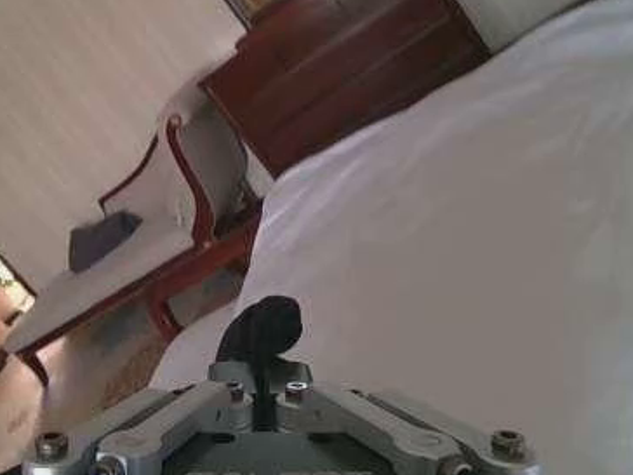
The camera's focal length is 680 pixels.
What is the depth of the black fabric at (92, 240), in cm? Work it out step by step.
Real span ≈ 44.2 cm
Edges: (70, 257), (131, 213)
Span in the image = sqrt((131 - 70)^2 + (257 - 213)^2) = 75 px
Distance = focal length * real span / span in the image = 680 * 44.2 / 75 = 400.7 cm
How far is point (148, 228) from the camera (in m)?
3.785
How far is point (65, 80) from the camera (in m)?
3.936
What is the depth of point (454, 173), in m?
1.140
